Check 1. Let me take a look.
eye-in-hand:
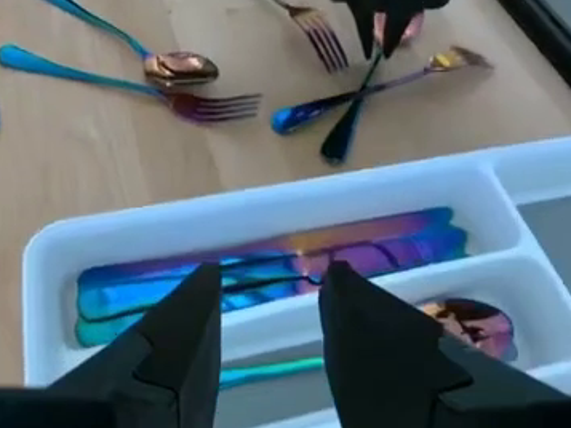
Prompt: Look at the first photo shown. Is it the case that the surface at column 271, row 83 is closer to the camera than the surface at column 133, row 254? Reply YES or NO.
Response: NO

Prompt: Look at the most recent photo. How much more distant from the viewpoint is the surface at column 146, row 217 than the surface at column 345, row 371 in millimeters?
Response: 170

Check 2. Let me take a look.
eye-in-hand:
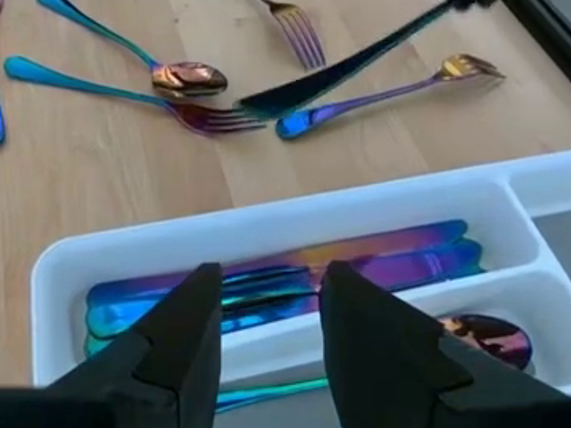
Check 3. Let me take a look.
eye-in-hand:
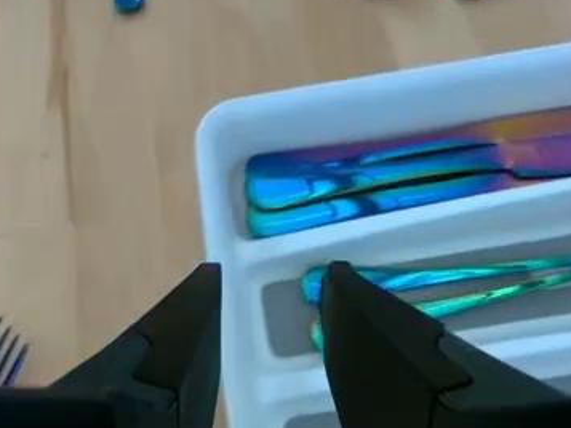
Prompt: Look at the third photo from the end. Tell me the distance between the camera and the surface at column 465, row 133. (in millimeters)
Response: 394

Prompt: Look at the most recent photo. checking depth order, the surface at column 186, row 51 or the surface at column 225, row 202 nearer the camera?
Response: surface at column 225, row 202

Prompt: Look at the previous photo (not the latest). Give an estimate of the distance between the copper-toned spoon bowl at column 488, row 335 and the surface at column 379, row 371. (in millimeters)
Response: 226

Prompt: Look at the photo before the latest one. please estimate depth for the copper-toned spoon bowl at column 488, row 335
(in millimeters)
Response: 281

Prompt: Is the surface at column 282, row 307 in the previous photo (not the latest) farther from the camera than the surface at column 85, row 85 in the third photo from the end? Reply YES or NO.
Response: NO

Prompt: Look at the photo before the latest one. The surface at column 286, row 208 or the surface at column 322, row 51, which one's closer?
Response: surface at column 286, row 208

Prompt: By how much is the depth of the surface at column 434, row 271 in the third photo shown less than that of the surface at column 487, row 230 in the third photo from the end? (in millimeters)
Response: 67

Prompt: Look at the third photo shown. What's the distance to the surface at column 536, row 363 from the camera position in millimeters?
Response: 223

